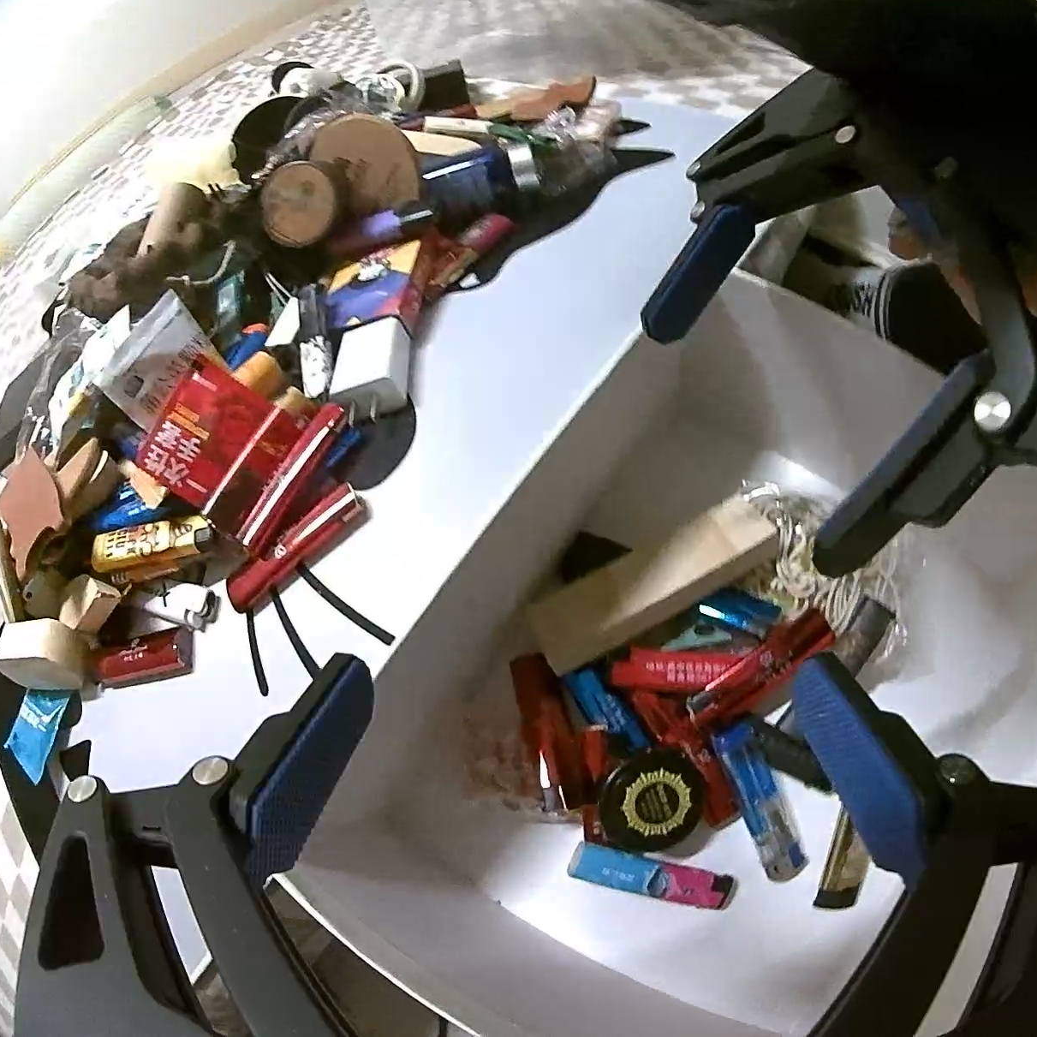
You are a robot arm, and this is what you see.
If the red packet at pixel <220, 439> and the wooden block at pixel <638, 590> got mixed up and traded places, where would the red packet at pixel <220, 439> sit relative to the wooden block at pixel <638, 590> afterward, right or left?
Right

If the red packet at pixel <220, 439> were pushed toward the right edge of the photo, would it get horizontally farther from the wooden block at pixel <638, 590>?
No

